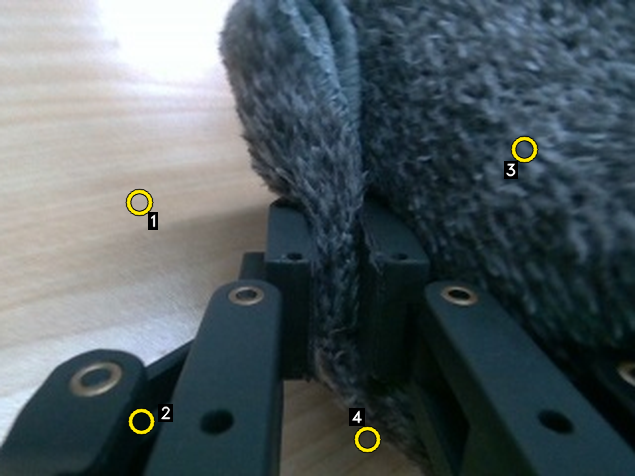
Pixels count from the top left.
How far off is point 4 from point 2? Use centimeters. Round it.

9

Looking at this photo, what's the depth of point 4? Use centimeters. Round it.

13

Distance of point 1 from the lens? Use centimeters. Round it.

15

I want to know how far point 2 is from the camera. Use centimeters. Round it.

6

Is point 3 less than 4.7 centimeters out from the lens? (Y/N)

N.

